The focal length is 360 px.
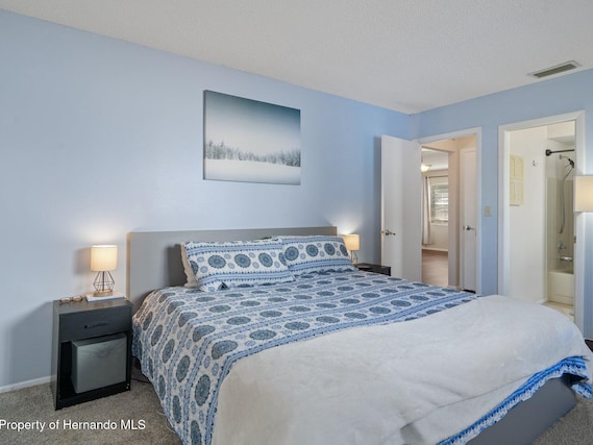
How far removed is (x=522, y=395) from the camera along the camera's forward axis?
167cm

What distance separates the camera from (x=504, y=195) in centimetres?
390

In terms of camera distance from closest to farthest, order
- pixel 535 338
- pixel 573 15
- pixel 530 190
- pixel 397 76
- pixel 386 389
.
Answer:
1. pixel 386 389
2. pixel 535 338
3. pixel 573 15
4. pixel 397 76
5. pixel 530 190

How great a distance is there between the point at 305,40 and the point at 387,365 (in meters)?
2.40

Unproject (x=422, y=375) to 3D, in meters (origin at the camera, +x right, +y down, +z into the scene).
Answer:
(0.44, 0.54, 1.28)

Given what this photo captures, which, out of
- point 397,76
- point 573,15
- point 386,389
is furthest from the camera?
point 397,76

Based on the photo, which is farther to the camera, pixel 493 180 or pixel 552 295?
pixel 552 295

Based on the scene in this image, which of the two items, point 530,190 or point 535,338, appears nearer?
point 535,338

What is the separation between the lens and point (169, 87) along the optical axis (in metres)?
2.95

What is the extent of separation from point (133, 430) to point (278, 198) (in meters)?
2.26

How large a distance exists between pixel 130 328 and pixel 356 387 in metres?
1.75

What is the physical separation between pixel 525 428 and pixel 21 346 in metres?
3.03

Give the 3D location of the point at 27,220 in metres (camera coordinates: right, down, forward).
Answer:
(-1.81, -0.01, 2.40)

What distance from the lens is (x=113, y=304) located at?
2.36 meters

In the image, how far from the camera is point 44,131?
2448mm

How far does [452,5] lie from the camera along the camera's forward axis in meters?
2.30

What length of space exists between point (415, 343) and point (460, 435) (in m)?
0.35

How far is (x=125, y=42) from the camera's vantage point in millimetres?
2760

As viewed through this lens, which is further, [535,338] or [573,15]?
[573,15]

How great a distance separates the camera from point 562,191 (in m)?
5.14

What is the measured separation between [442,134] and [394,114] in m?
0.65

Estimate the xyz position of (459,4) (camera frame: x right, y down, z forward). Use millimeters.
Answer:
(1022, -1370, 2291)

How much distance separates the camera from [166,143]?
9.64 ft
